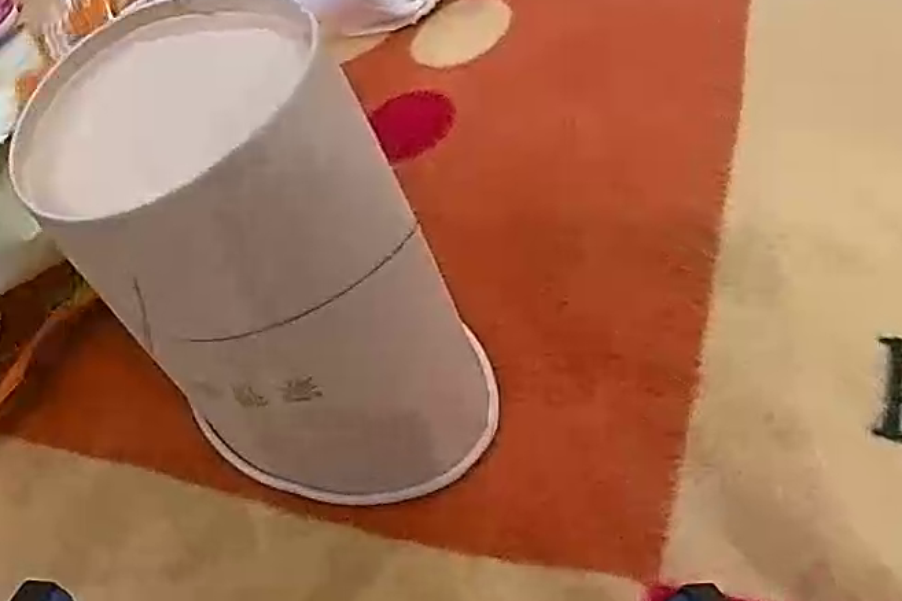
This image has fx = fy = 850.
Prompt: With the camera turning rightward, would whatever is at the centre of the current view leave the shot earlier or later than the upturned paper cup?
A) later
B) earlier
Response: A

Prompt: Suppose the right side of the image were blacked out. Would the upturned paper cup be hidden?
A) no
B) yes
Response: A

